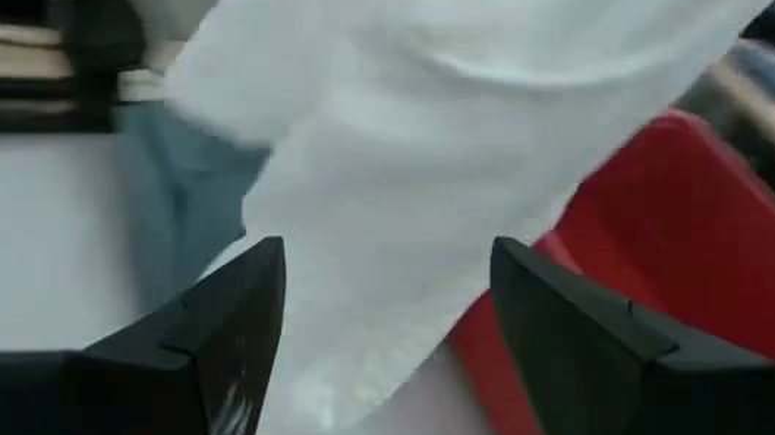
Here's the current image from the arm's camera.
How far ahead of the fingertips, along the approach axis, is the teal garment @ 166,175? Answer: 0.348 m
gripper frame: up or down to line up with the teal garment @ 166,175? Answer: down
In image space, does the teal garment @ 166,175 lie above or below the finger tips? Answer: above
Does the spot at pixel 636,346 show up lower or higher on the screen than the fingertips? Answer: lower
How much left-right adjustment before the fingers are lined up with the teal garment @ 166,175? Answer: 0.191 m left
